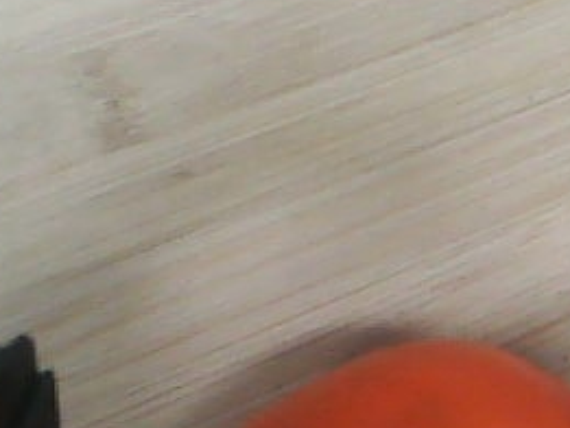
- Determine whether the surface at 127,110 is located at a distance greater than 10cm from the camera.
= Yep.
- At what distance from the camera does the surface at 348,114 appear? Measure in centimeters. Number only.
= 19.2
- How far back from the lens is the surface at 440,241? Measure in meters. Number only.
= 0.188
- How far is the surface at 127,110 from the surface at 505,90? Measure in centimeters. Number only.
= 6.8
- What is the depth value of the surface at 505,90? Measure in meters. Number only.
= 0.195
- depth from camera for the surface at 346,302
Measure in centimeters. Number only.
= 18.4
